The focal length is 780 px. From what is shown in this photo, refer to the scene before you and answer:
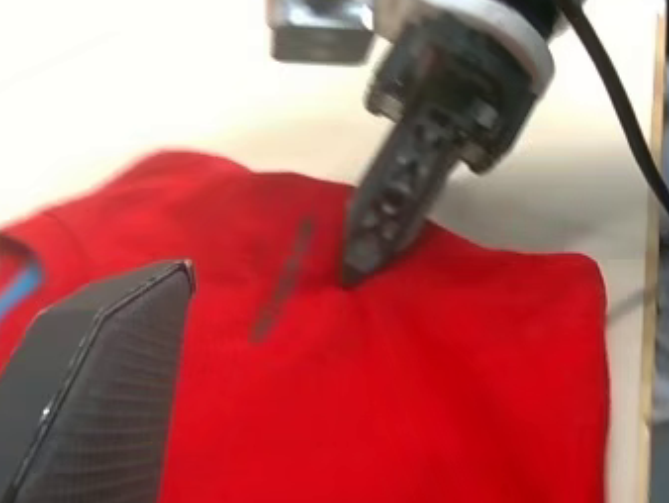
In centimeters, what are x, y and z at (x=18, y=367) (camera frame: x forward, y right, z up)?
(7.1, -2.8, -1.0)

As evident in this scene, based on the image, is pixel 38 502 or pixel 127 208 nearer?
pixel 38 502

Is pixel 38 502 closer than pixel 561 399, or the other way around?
pixel 38 502

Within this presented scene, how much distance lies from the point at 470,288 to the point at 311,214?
2.96 inches

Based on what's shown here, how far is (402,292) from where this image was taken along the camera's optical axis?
28.2cm

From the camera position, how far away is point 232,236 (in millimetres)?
306

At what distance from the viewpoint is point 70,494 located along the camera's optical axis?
0.216 feet

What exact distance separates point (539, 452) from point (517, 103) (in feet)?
0.41

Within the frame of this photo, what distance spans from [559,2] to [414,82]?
2.31 inches

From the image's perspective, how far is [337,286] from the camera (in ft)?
0.94

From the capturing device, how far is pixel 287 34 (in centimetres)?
28.5

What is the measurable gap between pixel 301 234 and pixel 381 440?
108mm

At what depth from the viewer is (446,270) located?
0.29 meters

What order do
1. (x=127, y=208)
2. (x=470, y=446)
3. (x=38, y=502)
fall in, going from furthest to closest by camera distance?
(x=127, y=208) → (x=470, y=446) → (x=38, y=502)

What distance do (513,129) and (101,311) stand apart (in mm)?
229

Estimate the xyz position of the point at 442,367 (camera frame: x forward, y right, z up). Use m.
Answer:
(0.248, 0.035, -0.037)

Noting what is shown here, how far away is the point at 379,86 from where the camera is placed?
0.29 metres

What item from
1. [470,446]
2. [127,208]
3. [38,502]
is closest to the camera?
[38,502]

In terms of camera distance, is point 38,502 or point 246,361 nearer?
point 38,502

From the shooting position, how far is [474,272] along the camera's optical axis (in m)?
0.29

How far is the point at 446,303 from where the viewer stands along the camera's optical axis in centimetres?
27.6

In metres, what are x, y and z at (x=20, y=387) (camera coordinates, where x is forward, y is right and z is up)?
(0.068, -0.027, -0.011)

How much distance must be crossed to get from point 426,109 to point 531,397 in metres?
0.11
